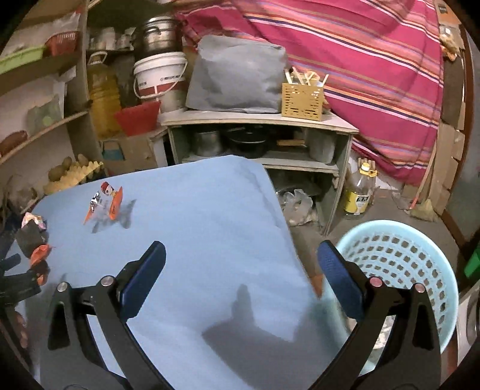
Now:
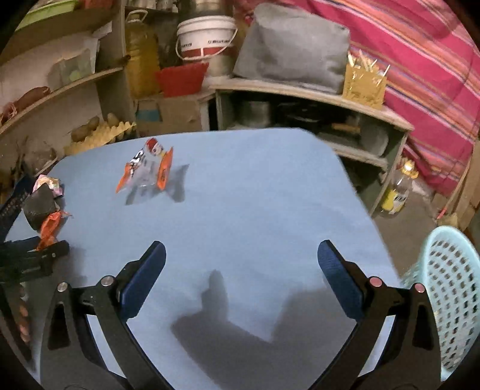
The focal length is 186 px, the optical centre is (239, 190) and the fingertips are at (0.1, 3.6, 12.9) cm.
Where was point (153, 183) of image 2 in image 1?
[108, 216]
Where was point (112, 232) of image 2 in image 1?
[83, 253]
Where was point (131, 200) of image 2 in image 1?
[96, 230]
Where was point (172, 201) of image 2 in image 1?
[124, 228]
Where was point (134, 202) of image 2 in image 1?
[98, 231]
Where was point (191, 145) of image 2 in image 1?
[138, 183]
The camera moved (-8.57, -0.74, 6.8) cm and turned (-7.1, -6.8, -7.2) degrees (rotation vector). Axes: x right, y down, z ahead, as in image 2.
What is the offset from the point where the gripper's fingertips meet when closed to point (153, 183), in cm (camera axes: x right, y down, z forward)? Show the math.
Match in image 1: (108, 216)
Lens distortion: too large to triangulate
Estimated depth ≈ 23.9 cm
Right of the camera ≈ -12.0 cm
Down from the camera ≈ -0.9 cm
From the fingertips = (right, down, depth) - fingertips = (-12.0, -0.9, 23.9) - (0.1, 3.6, 12.9) = (-12.1, -4.5, 11.0) cm
Would closing now pinch that exact spot? no
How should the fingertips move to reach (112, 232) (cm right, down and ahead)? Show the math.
Match in image 1: (83, 253)
Lens distortion: too large to triangulate
Estimated depth ≈ 18.8 cm
Right of the camera ≈ -15.9 cm
Down from the camera ≈ 5.2 cm
From the fingertips = (right, down, depth) - fingertips = (-15.9, 5.2, 18.8) - (0.1, 3.6, 12.9) = (-16.0, 1.6, 5.9) cm
Would closing now pinch that exact spot? no
